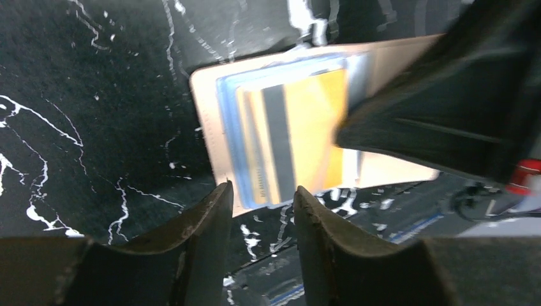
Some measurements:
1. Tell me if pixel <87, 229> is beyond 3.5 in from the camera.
yes
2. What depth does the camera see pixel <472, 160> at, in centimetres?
13.5 cm
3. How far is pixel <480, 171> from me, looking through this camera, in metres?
0.132 m
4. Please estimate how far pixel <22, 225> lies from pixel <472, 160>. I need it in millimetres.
235 mm
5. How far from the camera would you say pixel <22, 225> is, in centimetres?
14.5 cm
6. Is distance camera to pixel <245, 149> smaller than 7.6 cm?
no
